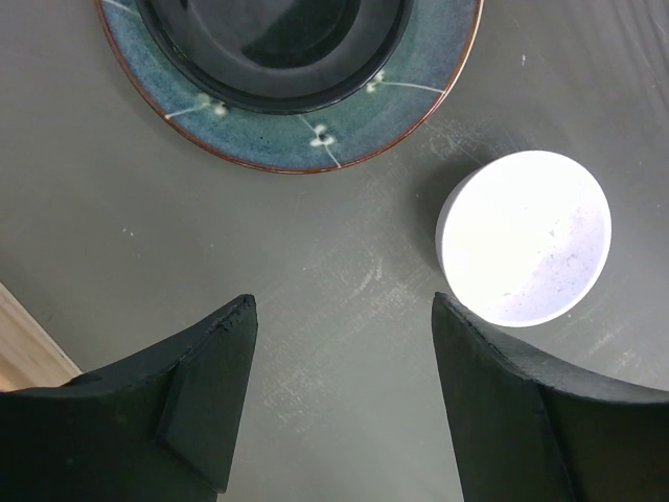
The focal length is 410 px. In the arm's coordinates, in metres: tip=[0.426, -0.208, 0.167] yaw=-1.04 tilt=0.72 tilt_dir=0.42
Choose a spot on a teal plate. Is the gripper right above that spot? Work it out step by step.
Teal plate: pixel (342, 135)
Where the gripper would land: (324, 248)
Error right in the picture ≈ 0.009 m
Error up in the picture ≈ 0.073 m
Picture right, in the arm's axes = (cos(yaw), sin(yaw)) = (cos(-1.04), sin(-1.04)) = (0.506, -0.862)
Picture up, in the arm's axes = (-sin(yaw), cos(yaw)) = (0.862, 0.506)
Move = error right × picture right + error up × picture up = 0.009 × (0.506, -0.862) + 0.073 × (0.862, 0.506) = (0.067, 0.029) m
Target = tip + move = (0.426, -0.208) + (0.067, 0.029) = (0.493, -0.179) m
Distance to move = √(0.067² + 0.029²) = 0.073 m
Lined up (within 0.02 m)? 0.073 ≥ 0.02, so no
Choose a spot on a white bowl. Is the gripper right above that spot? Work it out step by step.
White bowl: pixel (524, 227)
Where the gripper would land: (324, 248)
Error right in the picture ≈ 0.146 m
Error up in the picture ≈ 0.013 m
Picture right, in the arm's axes = (cos(yaw), sin(yaw)) = (cos(-1.04), sin(-1.04)) = (0.506, -0.862)
Picture up, in the arm's axes = (-sin(yaw), cos(yaw)) = (0.862, 0.506)
Move = error right × picture right + error up × picture up = 0.146 × (0.506, -0.862) + 0.013 × (0.862, 0.506) = (0.085, -0.119) m
Target = tip + move = (0.426, -0.208) + (0.085, -0.119) = (0.511, -0.327) m
Distance to move = √(0.085² + (-0.119)²) = 0.146 m
Lined up (within 0.02 m)? 0.146 ≥ 0.02, so no
